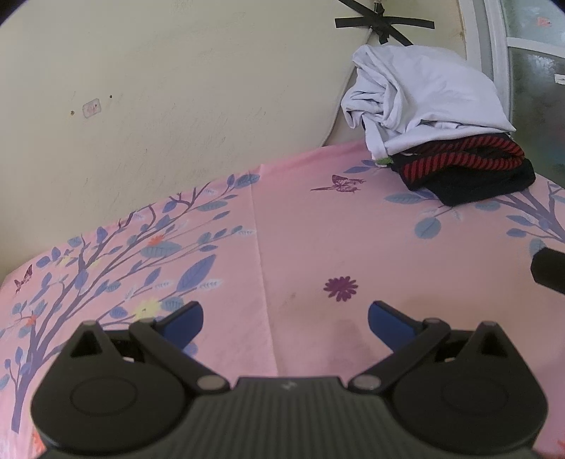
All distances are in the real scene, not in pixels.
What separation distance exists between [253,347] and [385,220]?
0.595 feet

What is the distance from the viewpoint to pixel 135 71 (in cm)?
28.5

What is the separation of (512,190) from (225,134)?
438 mm

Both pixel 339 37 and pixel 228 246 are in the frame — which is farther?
pixel 339 37

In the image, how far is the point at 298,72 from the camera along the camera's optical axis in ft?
1.180

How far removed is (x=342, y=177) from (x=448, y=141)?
0.549 ft

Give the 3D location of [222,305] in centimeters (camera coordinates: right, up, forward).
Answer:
(-5.3, -5.0, 20.0)

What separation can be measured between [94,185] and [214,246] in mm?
292

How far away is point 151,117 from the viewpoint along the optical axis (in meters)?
0.336

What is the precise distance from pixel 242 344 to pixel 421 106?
1.114 ft

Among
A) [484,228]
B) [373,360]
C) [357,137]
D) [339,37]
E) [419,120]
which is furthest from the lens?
[357,137]

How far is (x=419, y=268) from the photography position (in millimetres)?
195

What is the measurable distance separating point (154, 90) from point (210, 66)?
93mm

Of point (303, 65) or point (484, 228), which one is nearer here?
point (484, 228)

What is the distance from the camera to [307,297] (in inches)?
7.69

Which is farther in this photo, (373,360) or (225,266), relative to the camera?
(225,266)

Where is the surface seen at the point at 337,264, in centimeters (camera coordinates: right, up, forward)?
(4.0, -1.8, 22.0)

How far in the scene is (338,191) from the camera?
0.336 m

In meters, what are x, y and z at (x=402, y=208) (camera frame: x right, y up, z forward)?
(0.125, 0.038, 0.272)

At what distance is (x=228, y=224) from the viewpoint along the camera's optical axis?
12.45 inches

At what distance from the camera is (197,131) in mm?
372

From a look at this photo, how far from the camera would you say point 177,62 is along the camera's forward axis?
0.301m

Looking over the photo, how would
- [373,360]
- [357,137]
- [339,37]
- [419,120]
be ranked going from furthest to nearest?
[357,137]
[339,37]
[419,120]
[373,360]
